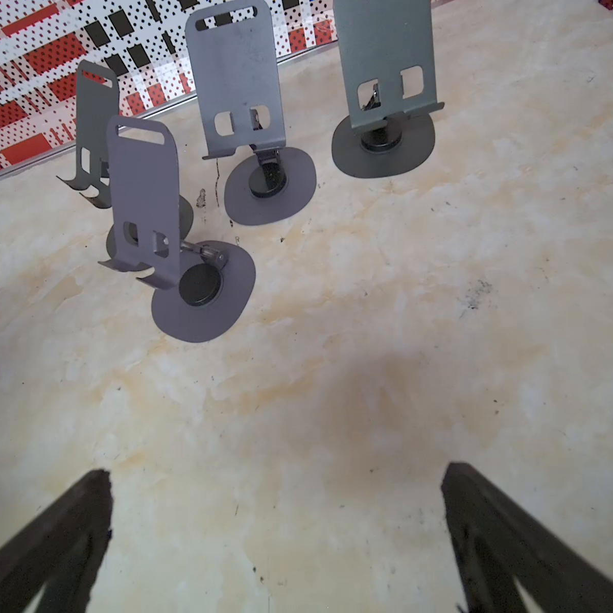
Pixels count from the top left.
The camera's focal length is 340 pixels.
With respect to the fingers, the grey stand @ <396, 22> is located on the right.
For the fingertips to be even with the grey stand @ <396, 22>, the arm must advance 203mm.
